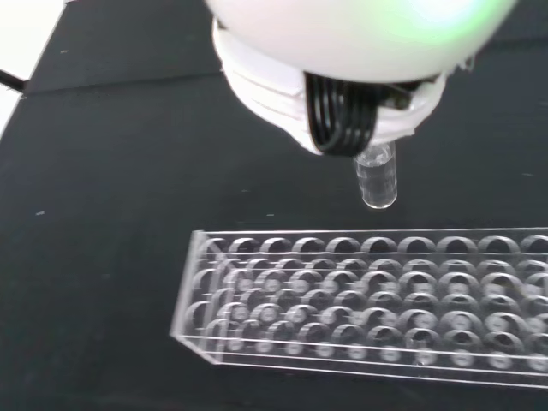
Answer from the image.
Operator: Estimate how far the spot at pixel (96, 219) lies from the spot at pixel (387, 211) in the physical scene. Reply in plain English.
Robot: The distance from the spot at pixel (387, 211) to the spot at pixel (96, 219) is 0.284 m.
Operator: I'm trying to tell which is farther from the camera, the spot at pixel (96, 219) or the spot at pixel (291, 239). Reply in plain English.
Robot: Of the spot at pixel (96, 219) and the spot at pixel (291, 239), the camera is farther from the spot at pixel (96, 219).
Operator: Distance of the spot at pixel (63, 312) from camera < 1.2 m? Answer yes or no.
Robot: yes
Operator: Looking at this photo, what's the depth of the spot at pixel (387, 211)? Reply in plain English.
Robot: Measured from the camera, the spot at pixel (387, 211) is 0.438 m away.
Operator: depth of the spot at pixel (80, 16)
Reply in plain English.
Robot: The depth of the spot at pixel (80, 16) is 0.711 m.
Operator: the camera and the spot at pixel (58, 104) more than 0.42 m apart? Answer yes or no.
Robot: yes
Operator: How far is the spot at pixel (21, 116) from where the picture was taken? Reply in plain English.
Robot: Seen from the camera, the spot at pixel (21, 116) lies at a depth of 0.636 m.
